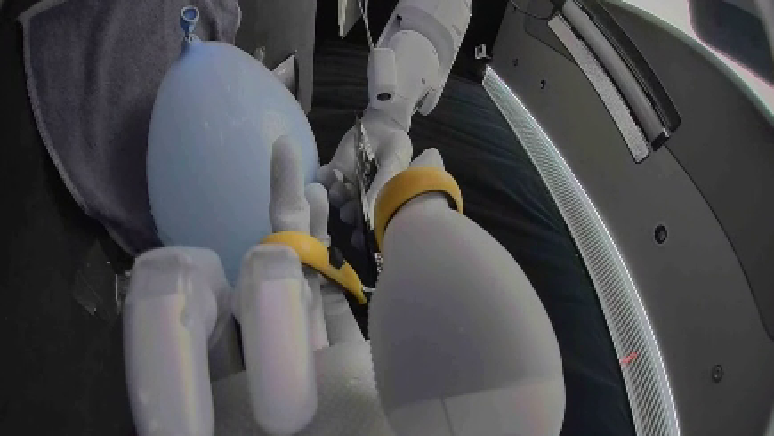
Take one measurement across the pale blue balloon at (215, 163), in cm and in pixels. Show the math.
Real span ≈ 13.6 cm
Opposite edges: (164, 241), (273, 76)
Apparent span = √((273 - 164)² + (241 - 76)²) = 198 px
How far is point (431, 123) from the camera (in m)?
1.653
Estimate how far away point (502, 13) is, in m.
2.144
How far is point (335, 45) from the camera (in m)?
2.326
